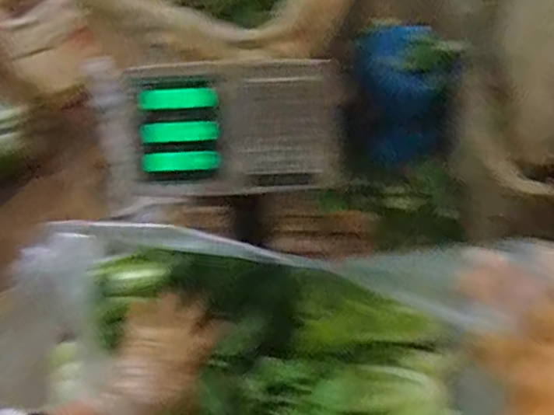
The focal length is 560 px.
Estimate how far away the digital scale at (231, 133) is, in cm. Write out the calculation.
Endpoints: (102, 134), (340, 114)
True size ≈ 27.5 cm
Size in pixels = sqrt((340 - 102)^2 + (134 - 114)^2) = 239 px
Depth = focal length * true size / size in pixels = 560 * 27.5 / 239 = 64.4 cm
